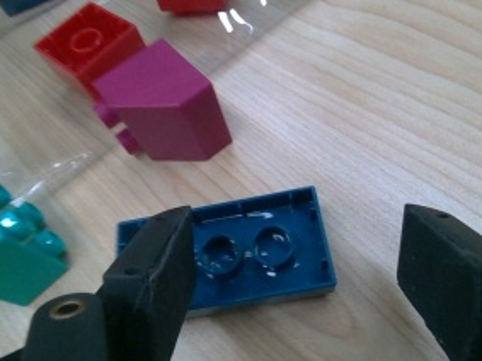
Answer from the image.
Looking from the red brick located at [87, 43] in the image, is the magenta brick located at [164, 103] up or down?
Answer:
down
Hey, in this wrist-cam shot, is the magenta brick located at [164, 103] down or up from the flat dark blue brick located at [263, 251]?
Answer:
up
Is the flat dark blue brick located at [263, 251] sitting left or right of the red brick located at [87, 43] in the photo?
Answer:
right
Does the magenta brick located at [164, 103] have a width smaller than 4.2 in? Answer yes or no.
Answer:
yes
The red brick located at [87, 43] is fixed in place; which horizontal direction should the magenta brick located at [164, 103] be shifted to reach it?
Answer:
left
